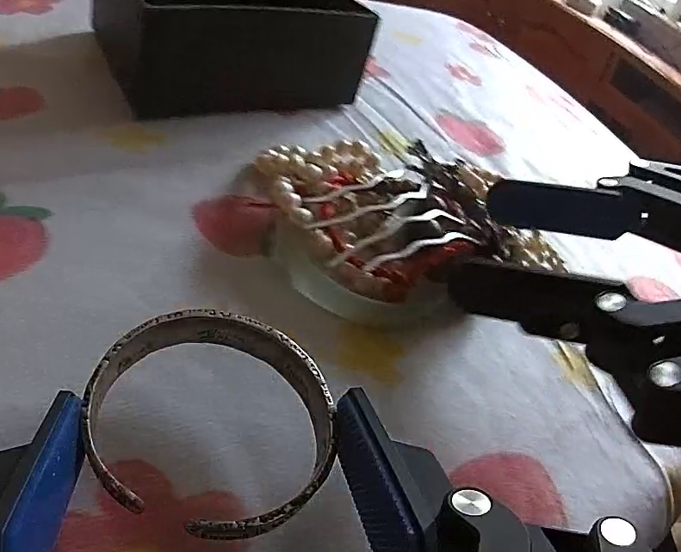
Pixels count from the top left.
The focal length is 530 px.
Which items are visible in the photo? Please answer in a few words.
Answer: Open cuff bracelet, dish of beaded jewellery, dark box, patterned tablecloth, gripper jaws
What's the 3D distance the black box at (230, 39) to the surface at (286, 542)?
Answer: roughly 20.3 cm
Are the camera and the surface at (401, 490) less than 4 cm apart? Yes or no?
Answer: no
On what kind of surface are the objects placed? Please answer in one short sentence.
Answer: The objects are on a table covered with a light cloth printed with red and yellow shapes.
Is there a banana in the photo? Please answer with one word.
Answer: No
